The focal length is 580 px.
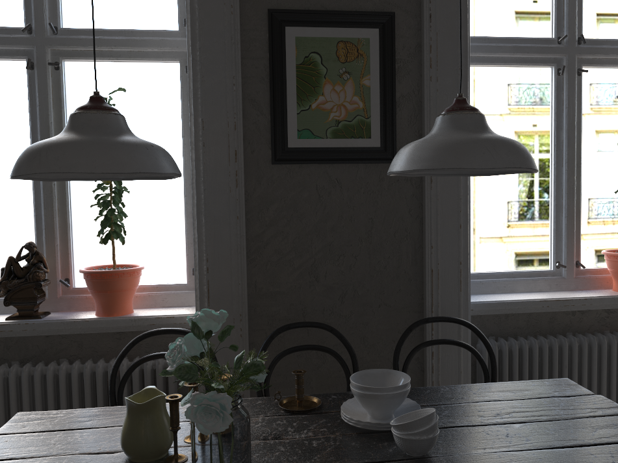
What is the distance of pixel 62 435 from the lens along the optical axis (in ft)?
5.53

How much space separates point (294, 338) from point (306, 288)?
0.71 feet

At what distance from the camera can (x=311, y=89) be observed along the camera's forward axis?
2348 mm

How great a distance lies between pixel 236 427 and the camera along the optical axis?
1.27 meters

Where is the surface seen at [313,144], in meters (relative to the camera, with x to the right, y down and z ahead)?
(0.02, -0.36, 2.36)

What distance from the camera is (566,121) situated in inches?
112

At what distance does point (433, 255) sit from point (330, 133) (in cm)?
67

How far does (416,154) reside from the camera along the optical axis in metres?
1.37

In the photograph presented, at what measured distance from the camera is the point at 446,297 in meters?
2.43

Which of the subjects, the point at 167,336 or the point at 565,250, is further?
the point at 565,250

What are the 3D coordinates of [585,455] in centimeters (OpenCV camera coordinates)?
(70, 57, 144)

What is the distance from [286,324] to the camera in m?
2.24

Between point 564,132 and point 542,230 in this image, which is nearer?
point 564,132

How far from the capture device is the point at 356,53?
2.36 meters

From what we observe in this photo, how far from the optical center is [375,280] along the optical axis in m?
2.42

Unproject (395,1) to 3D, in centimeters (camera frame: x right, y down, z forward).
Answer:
(36, -95, 237)

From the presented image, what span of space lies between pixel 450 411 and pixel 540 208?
541 cm

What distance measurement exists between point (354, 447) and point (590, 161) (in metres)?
6.17

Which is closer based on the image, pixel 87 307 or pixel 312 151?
pixel 312 151

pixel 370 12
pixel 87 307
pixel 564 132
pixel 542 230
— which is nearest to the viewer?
pixel 370 12

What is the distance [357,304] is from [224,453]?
1242mm

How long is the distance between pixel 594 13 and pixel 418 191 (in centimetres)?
554

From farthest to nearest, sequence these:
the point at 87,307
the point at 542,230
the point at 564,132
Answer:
the point at 542,230
the point at 564,132
the point at 87,307
